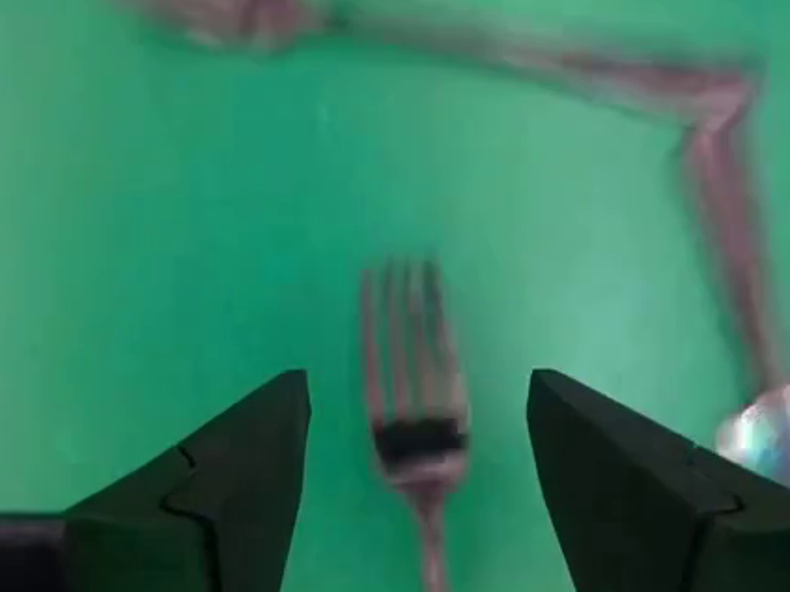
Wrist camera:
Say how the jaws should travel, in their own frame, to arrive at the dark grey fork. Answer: Move 0.006 metres right, 0.035 metres down and 0.055 metres forward.
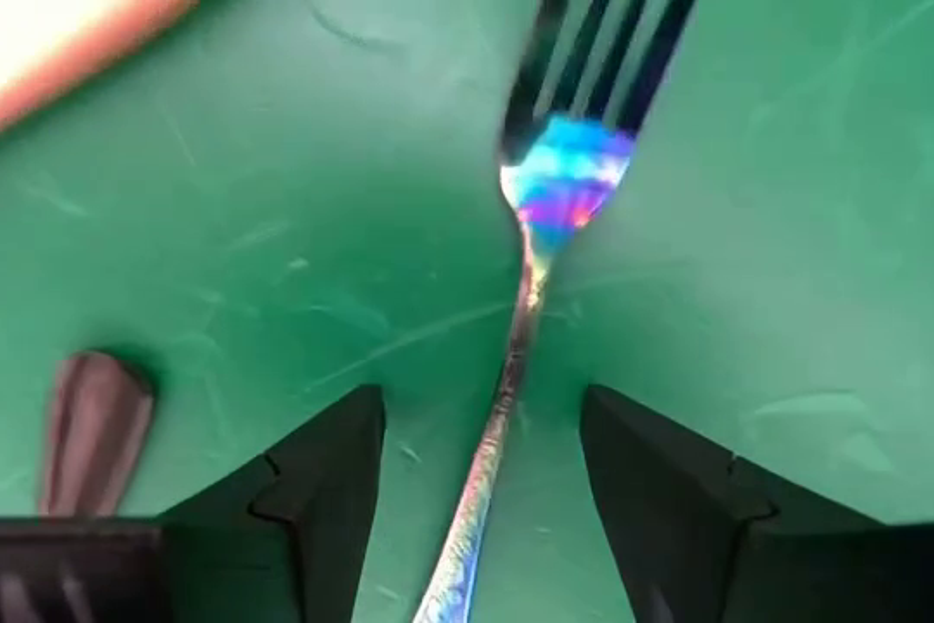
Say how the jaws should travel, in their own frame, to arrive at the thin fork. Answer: Move 0.008 metres right, 0.011 metres up and 0.005 metres forward.
